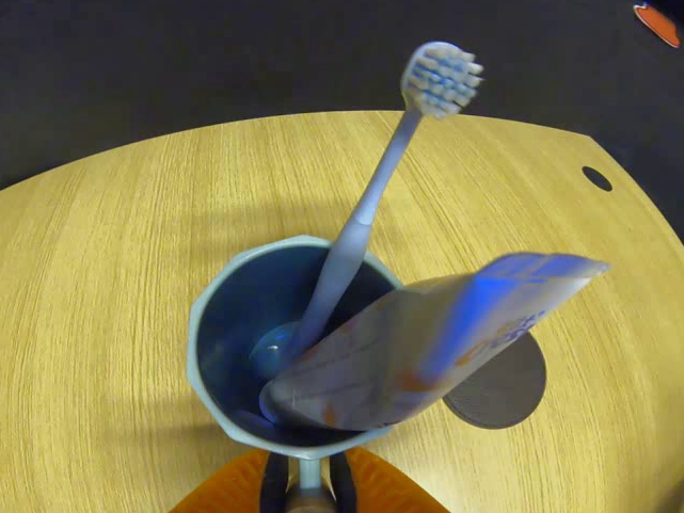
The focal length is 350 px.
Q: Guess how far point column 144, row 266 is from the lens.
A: 0.289m
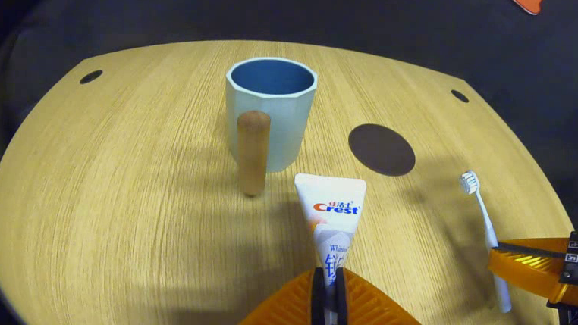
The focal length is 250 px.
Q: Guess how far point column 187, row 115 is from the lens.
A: 0.337m
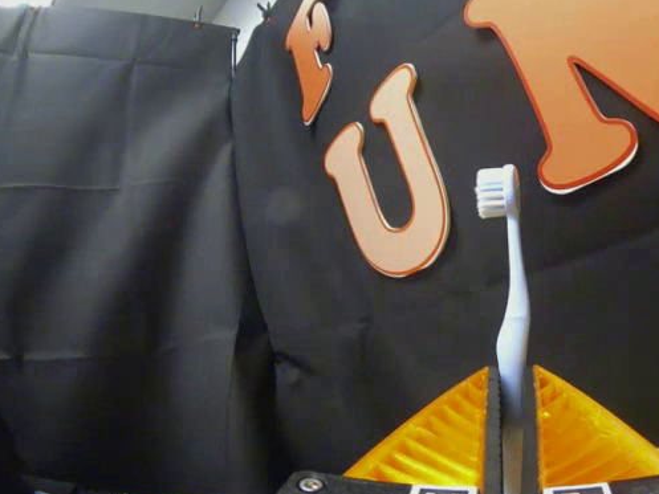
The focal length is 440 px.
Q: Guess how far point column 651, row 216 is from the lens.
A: 0.311m
